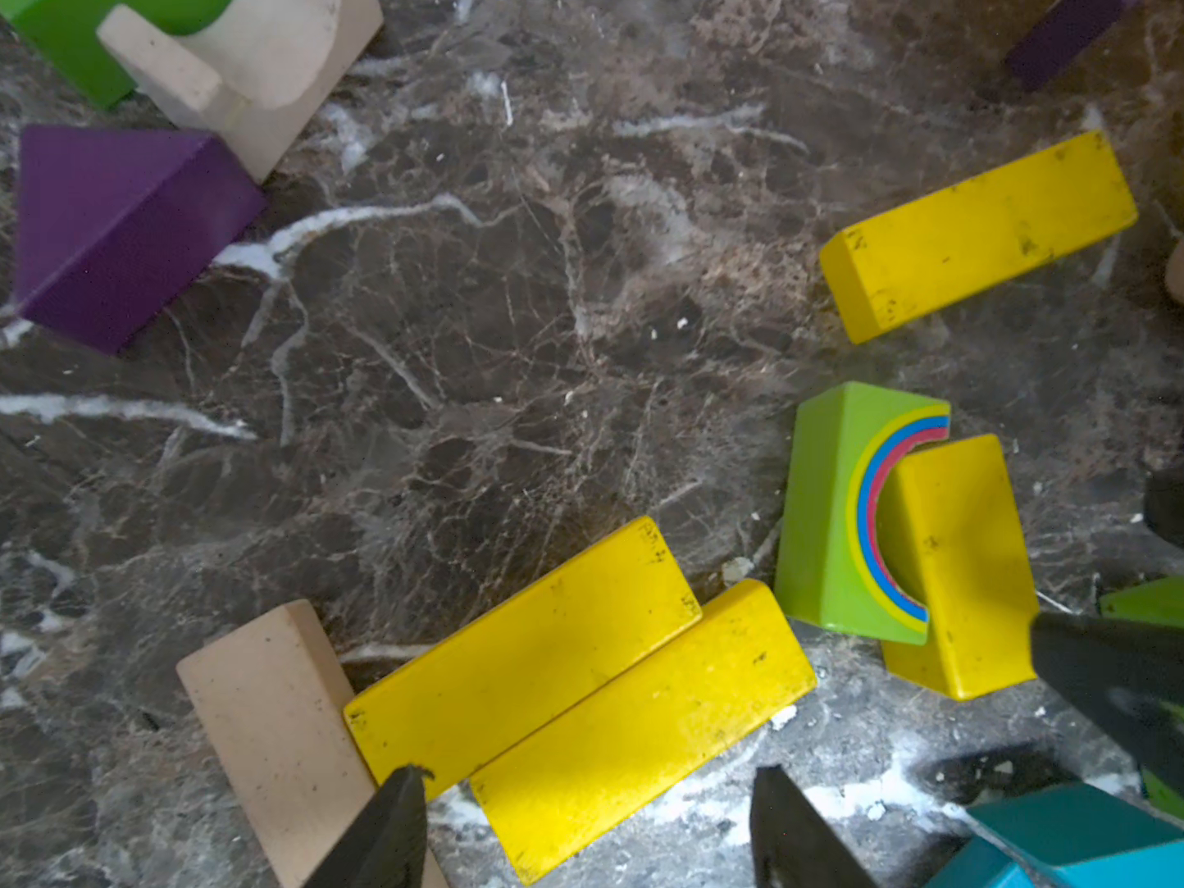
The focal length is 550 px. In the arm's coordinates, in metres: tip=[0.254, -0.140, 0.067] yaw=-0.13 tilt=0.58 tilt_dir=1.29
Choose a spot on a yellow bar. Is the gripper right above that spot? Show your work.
Yellow bar: pixel (666, 718)
Spot straight below the gripper: (569, 716)
Offset right in the image ≈ 0.025 m
Offset up in the image ≈ -0.001 m
Image right, in the arm's axes = (cos(yaw), sin(yaw)) = (cos(-0.13), sin(-0.13)) = (0.992, -0.130)
Image up, in the arm's axes = (-sin(yaw), cos(yaw)) = (0.130, 0.992)
Move = offset right × image right + offset up × image up = 0.025 × (0.992, -0.130) + (-0.001) × (0.130, 0.992) = (0.025, -0.004) m
Target = tip + move = (0.254, -0.140) + (0.025, -0.004) = (0.279, -0.144) m
Length of the move = √(0.025² + (-0.004)²) = 0.025 m
Lined up (within 0.02 m)? 0.025 ≥ 0.02, so no
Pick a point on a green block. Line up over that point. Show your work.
Green block: pixel (862, 424)
Spot straight below the gripper: (569, 716)
Offset right in the image ≈ 0.073 m
Offset up in the image ≈ 0.068 m
Image right, in the arm's axes = (cos(yaw), sin(yaw)) = (cos(-0.13), sin(-0.13)) = (0.992, -0.130)
Image up, in the arm's axes = (-sin(yaw), cos(yaw)) = (0.130, 0.992)
Move = offset right × image right + offset up × image up = 0.073 × (0.992, -0.130) + 0.068 × (0.130, 0.992) = (0.081, 0.058) m
Target = tip + move = (0.254, -0.140) + (0.081, 0.058) = (0.335, -0.082) m
Length of the move = √(0.081² + 0.058²) = 0.100 m
Lined up to begin with (within 0.02 m)? 0.100 ≥ 0.02, so no
